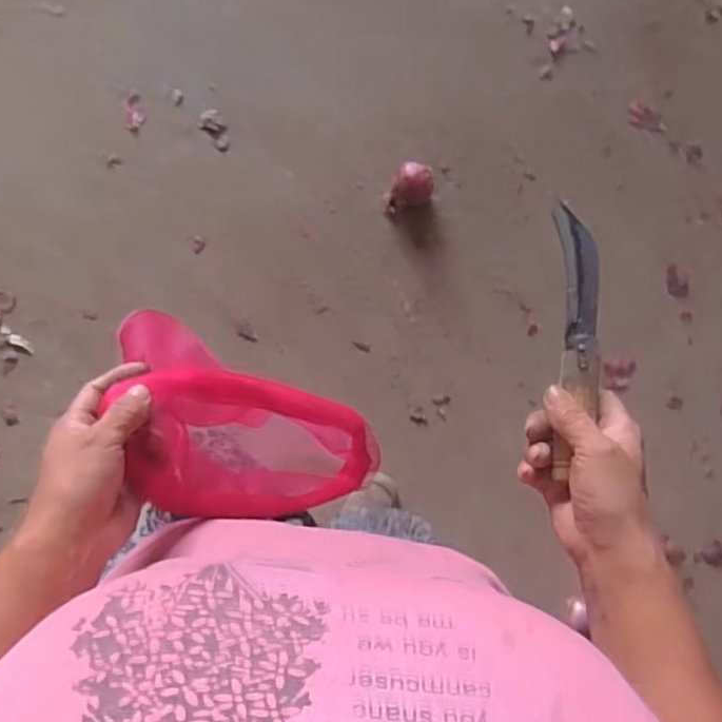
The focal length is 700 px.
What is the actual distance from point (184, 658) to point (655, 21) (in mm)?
1551

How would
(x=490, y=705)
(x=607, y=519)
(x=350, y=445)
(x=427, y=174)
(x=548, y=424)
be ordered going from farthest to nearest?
(x=427, y=174) → (x=350, y=445) → (x=548, y=424) → (x=607, y=519) → (x=490, y=705)

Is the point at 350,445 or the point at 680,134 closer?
the point at 350,445

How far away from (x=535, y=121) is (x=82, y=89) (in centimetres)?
86.2

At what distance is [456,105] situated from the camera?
143.0 cm

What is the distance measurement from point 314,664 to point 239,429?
65.5cm

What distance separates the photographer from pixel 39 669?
0.232 m

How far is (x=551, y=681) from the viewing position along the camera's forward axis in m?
0.245

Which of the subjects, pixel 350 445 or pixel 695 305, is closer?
pixel 350 445

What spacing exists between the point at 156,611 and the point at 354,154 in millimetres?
1255

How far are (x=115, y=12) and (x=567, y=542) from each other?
4.363 feet

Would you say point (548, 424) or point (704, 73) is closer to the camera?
point (548, 424)

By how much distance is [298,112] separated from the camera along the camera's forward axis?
1.399 m

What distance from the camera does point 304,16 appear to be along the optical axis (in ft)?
4.572

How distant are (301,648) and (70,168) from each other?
1343 millimetres

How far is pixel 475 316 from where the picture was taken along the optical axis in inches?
55.81

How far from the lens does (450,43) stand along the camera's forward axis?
1.426 metres

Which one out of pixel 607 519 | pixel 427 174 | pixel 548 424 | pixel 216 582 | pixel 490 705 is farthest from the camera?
pixel 427 174

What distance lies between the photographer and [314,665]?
241 millimetres

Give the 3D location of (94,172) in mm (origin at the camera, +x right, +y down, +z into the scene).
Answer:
(-508, -352, 1388)

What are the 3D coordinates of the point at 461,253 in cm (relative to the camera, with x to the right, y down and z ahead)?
(19.7, -20.5, 142.4)

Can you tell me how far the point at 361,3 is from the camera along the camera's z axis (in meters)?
1.405

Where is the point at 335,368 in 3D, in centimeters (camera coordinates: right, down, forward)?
(-5.0, 1.9, 139.3)
